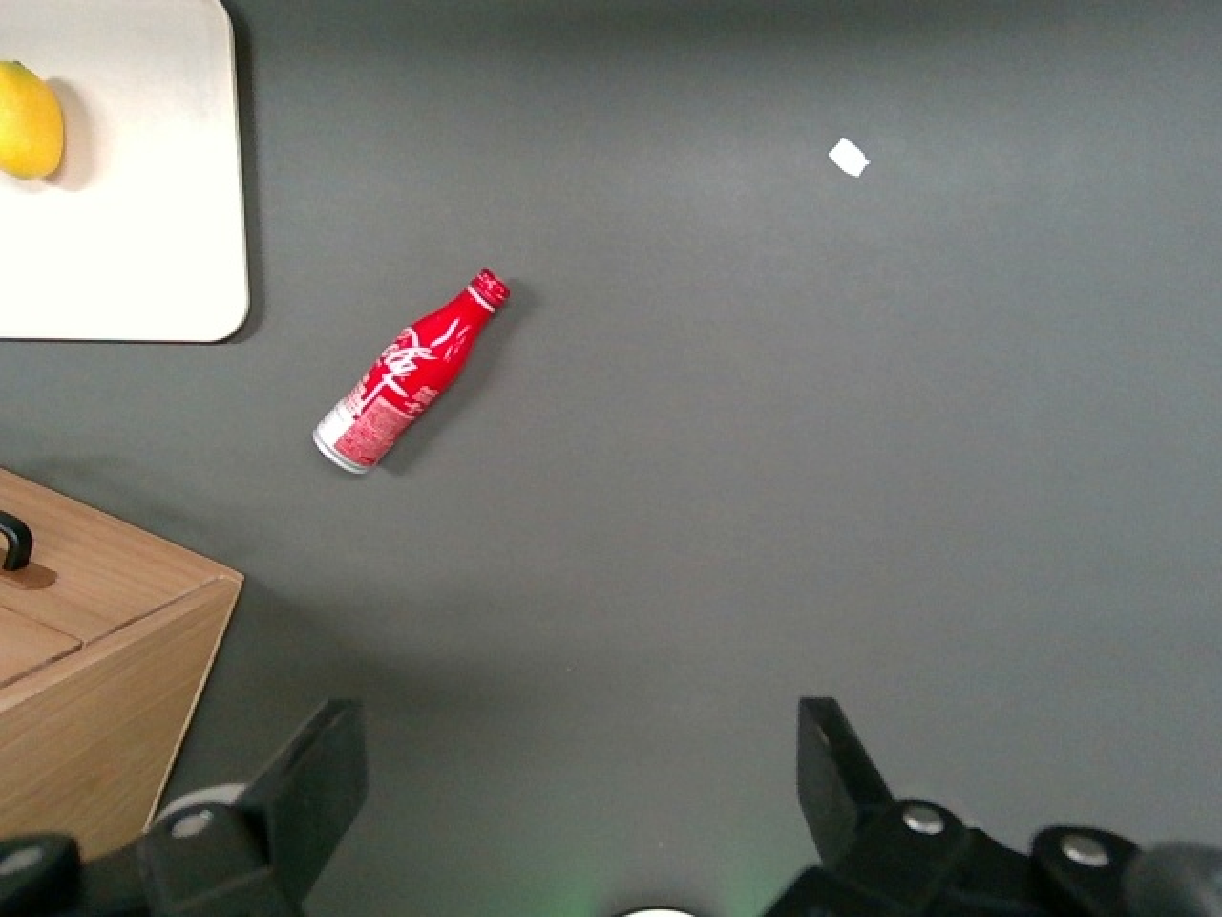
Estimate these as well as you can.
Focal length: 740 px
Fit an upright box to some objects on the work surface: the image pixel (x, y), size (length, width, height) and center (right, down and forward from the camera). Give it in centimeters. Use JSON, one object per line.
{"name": "red coca-cola bottle", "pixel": [428, 356], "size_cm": [18.9, 5.2, 4.8], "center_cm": [-14.9, -6.7, 57.3]}

